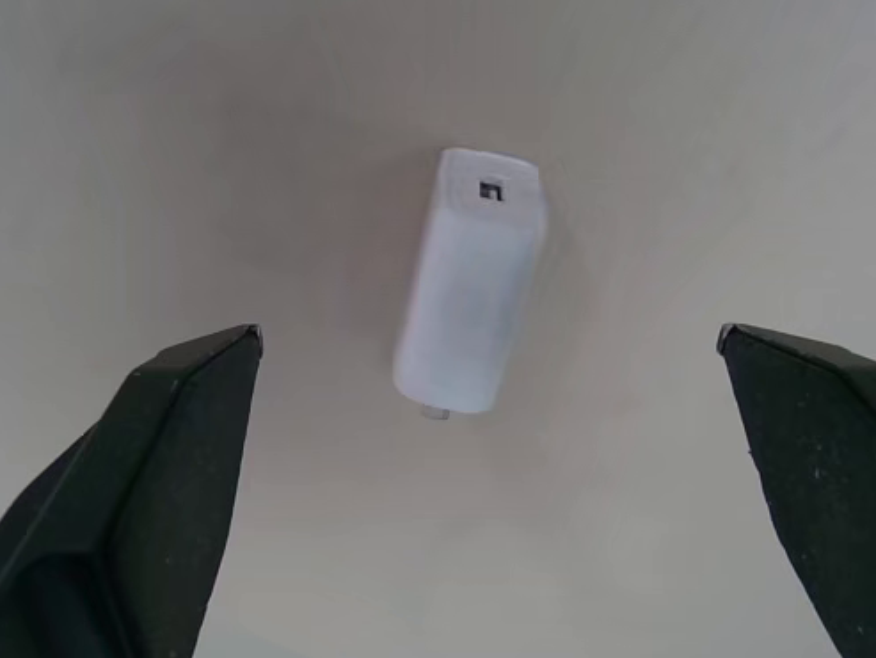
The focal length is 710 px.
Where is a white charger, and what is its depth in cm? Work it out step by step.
Location: (471, 280)
Edges: (443, 410), (502, 155)
Size in the image = √((502 - 443)² + (410 - 155)²) = 262 px
Actual size ≈ 5.7 cm
Distance = focal length × actual size / size in the image = 710 × 5.7 / 262 = 15.4 cm
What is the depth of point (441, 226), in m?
0.14
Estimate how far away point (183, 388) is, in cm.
7.5
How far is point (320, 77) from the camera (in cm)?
14.5
